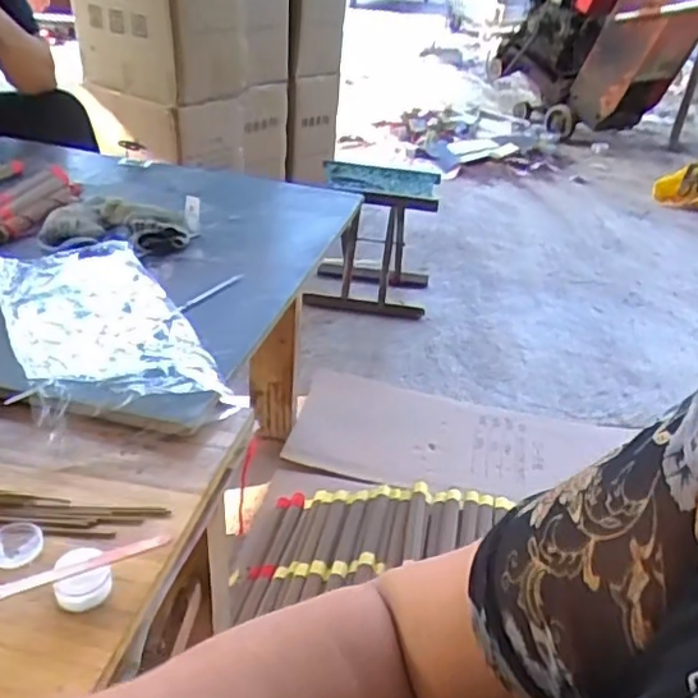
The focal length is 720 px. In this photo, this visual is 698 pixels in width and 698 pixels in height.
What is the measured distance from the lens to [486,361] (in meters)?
1.62

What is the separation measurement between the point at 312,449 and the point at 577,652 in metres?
1.03

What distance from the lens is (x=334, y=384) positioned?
1422 millimetres

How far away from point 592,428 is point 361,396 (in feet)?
1.46

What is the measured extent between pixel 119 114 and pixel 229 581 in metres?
1.49

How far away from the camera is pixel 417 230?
2.22 meters

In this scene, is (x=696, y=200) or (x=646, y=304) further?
(x=696, y=200)

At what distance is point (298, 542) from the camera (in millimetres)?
1052

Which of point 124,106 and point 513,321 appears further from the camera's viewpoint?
point 124,106

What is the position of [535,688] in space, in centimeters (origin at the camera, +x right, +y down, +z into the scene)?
(6.4, 11.7, 24.8)

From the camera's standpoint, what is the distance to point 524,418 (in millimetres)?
1408

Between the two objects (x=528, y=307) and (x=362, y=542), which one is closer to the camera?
(x=362, y=542)

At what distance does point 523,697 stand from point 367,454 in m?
1.01

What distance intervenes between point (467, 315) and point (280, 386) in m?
0.68

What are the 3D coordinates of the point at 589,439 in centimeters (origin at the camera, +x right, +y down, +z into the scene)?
(44.8, 16.8, 133.6)

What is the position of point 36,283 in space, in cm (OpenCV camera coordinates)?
(-34.2, -7.2, 78.7)

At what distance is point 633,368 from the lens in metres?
1.64

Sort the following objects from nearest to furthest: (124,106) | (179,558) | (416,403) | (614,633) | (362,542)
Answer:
(614,633)
(179,558)
(362,542)
(416,403)
(124,106)

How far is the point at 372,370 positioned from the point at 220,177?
0.56 metres

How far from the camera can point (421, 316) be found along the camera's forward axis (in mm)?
1741

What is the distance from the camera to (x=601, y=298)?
196.1 cm

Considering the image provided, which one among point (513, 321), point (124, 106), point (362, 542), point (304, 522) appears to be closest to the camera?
point (362, 542)

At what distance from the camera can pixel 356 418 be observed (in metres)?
1.33
